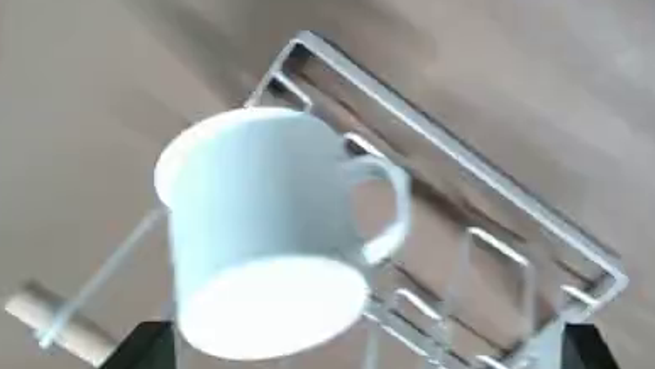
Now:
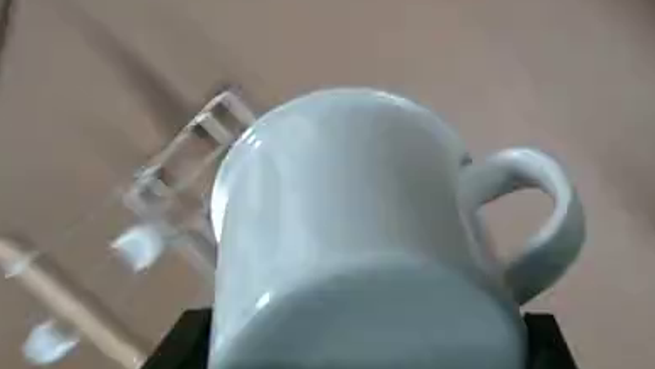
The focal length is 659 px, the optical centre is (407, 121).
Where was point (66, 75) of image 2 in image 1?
[77, 27]
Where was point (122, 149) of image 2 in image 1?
[161, 120]
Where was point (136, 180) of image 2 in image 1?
hidden
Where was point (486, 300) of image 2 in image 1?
moved
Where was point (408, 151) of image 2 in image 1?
moved
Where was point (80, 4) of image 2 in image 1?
out of view
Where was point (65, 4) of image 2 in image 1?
out of view
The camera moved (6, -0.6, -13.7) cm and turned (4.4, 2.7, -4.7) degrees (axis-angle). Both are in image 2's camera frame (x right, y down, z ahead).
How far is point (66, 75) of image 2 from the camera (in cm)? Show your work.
Match in image 1: (77, 27)
Lens distortion: small
Corrected for the turn = (77, 27) rotated by (-4.4, -2.7, 4.7) degrees = (48, 48)
Parallax in y = 48 - 75 = -27 px
Pixels from centre = 48 - 121 = -73 px
Depth = (focal length * move down - pixels from centre * move ahead) / parallax = (659 * (-0.6) - (-73) * (-13.7)) / (-27) = (-395.4 - 1000.1) / (-27) = -1395.5 / (-27) = 51.7 cm
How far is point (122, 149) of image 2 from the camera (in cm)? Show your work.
Match in image 1: (161, 120)
Lens distortion: small
Corrected for the turn = (161, 120) rotated by (-4.4, -2.7, 4.7) degrees = (123, 149)
Parallax in x = 123 - 122 = 1 px, too small to triangulate
Depth by eye ≈ 52.6 cm
